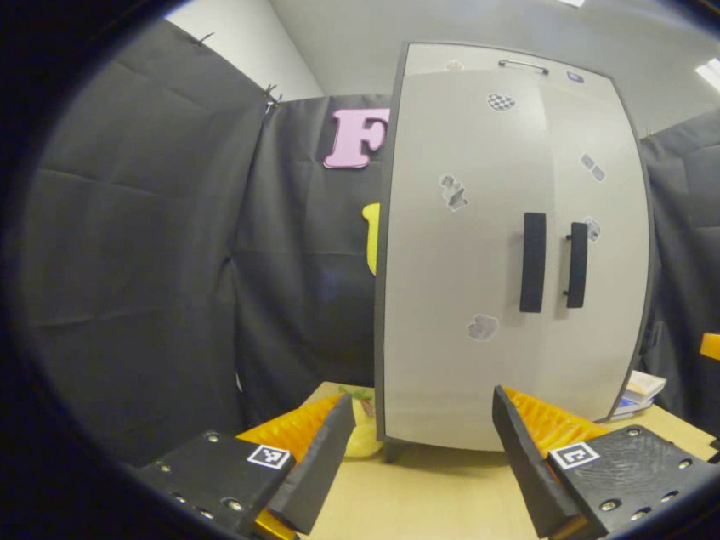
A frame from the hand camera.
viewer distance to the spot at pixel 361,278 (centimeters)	103
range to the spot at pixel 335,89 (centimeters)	258
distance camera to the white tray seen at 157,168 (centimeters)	White tray not visible
